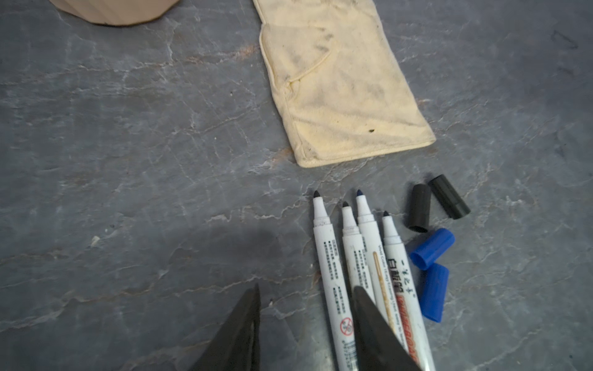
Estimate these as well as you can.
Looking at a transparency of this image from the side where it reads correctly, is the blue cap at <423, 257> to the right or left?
right

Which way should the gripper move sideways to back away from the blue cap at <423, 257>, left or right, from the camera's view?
left

